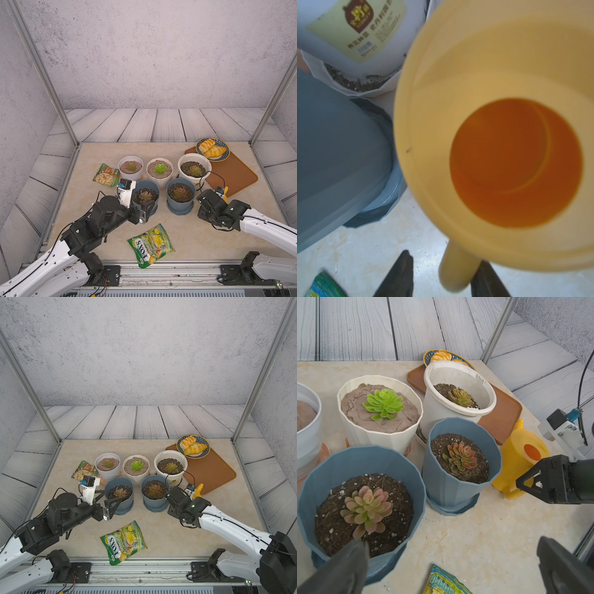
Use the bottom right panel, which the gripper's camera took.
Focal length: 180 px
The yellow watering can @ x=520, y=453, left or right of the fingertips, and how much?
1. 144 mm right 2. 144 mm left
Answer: 1
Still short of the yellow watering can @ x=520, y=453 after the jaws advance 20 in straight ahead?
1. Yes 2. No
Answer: 2
